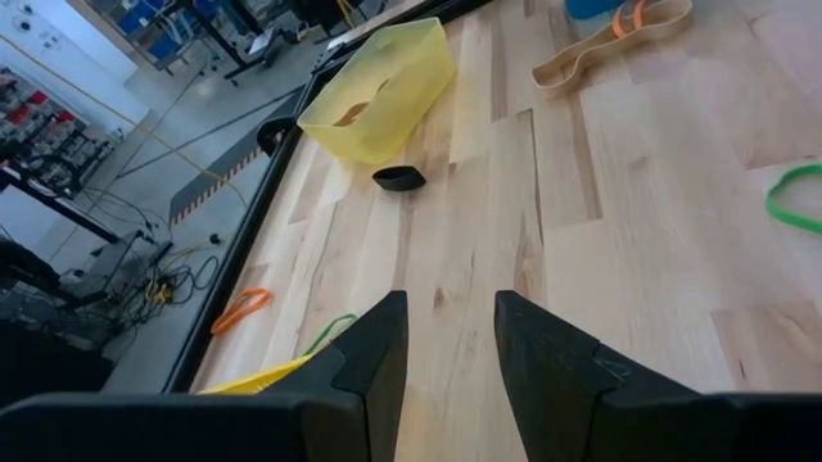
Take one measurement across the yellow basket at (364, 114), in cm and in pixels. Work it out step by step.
Real size ≈ 19.6 cm
Edges: (332, 153), (440, 24)
Apparent size = √((440 - 332)² + (153 - 24)²) = 168 px
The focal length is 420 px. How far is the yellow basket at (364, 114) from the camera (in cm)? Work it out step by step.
Distance = focal length × real size / apparent size = 420 × 19.6 / 168 = 49.0 cm
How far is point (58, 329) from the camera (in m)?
2.407
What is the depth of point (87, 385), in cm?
221.3
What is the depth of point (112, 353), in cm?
239.5
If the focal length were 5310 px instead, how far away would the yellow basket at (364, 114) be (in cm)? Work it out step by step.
Distance = focal length × real size / apparent size = 5310 × 19.6 / 168 = 619.5 cm
